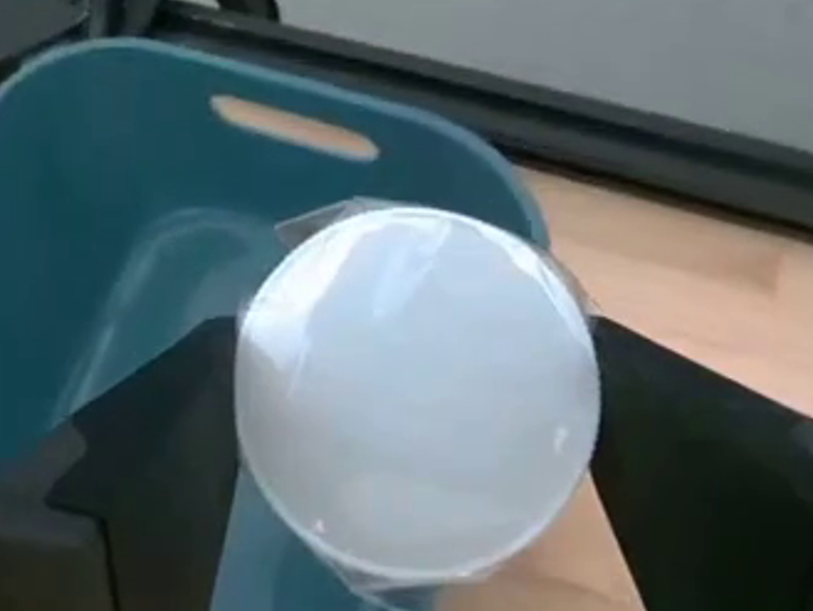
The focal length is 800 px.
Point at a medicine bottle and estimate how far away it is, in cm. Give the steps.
Position in the image: (413, 394)
Endpoints: (417, 206), (417, 585)
Span in pixels = 585 - 206 = 379 px
Real span ≈ 4.8 cm
Depth = focal length · real span / span in pixels = 800 · 4.8 / 379 = 10.1 cm
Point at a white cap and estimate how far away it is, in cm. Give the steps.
Position in the image: (265, 446)
Endpoints: (417, 206), (417, 585)
Span in pixels = 585 - 206 = 379 px
Real span ≈ 4.8 cm
Depth = focal length · real span / span in pixels = 800 · 4.8 / 379 = 10.1 cm
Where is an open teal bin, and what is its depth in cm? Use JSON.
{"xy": [40, 263], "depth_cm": 22.7}
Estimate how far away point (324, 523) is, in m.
0.100
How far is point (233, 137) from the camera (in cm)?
21.9
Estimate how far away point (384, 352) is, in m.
0.104
